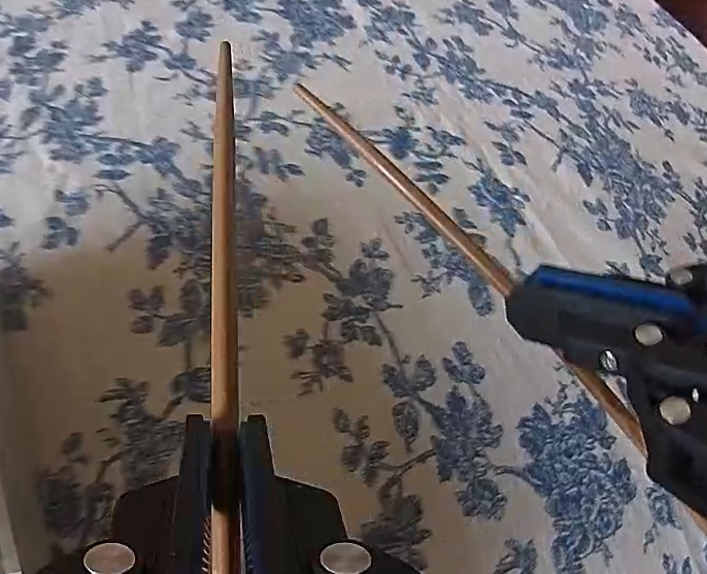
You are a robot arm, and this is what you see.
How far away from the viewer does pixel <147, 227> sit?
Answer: Looks like 260 mm.
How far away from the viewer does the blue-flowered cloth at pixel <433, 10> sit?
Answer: Looks like 408 mm.
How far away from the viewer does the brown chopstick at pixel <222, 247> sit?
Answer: Looks like 148 mm.
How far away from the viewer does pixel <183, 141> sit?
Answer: Looks like 295 mm.
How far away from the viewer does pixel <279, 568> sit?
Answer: Looks like 78 mm.
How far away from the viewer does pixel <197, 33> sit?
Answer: Looks like 352 mm.
